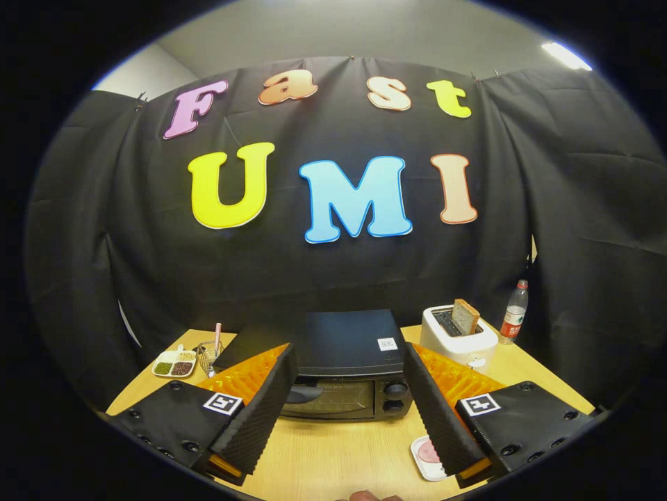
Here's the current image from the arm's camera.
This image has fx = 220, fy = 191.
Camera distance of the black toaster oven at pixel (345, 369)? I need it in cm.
Relative to the camera, the black toaster oven at pixel (345, 369) sits at a depth of 28.3 cm.
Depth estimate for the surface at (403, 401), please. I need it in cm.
The surface at (403, 401) appears at a camera distance of 27.1 cm.
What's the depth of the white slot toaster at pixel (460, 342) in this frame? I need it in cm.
From where the picture was taken, the white slot toaster at pixel (460, 342) is about 33.9 cm away.
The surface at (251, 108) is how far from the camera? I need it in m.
The surface at (251, 108) has a depth from the camera of 0.624 m.
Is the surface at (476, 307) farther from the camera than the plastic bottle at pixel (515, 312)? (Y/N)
Y
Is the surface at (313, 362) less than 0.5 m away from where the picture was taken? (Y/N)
Y
